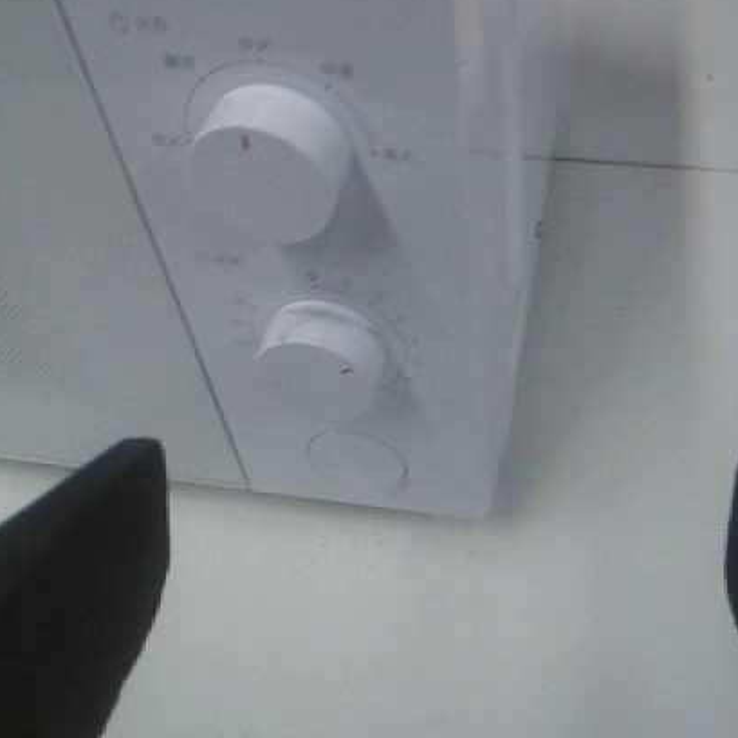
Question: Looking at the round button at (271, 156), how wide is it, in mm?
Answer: Roughly 34 millimeters.

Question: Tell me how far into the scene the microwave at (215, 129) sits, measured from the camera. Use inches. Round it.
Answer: Roughly 8 inches.

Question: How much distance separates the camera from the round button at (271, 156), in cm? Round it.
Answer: About 21 centimeters.

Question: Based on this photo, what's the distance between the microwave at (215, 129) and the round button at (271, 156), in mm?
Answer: About 14 millimeters.

